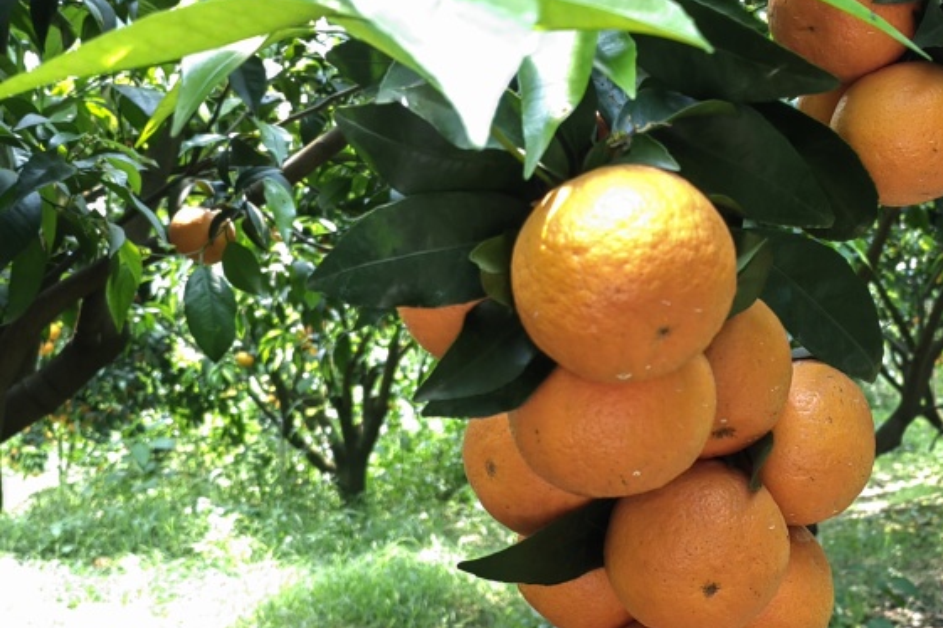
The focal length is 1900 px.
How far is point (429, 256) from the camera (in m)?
0.681
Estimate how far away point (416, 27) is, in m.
0.528
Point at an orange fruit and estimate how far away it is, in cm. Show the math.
Position in the image: (624, 272)
Edges: (516, 308), (732, 237)
Size in the image = sqrt((732 - 516)^2 + (308 - 237)^2) = 227 px
Real size: about 7.6 cm
Depth = focal length * real size / size in the image = 1900 * 7.6 / 227 = 63.6 cm
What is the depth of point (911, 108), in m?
0.833
